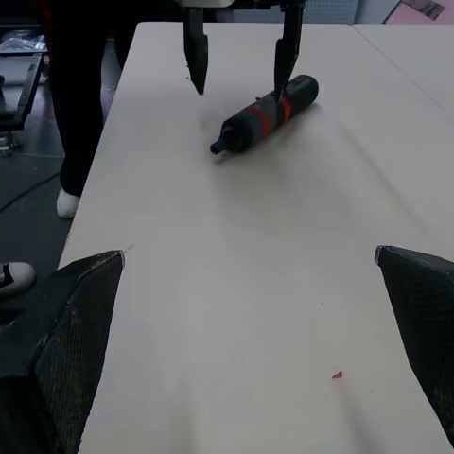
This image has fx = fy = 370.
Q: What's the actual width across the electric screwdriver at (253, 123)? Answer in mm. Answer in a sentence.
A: The estimated width of the electric screwdriver at (253, 123) is 30 millimetres.
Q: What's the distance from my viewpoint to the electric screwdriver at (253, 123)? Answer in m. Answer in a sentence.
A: The depth of the electric screwdriver at (253, 123) is 0.326 metres.
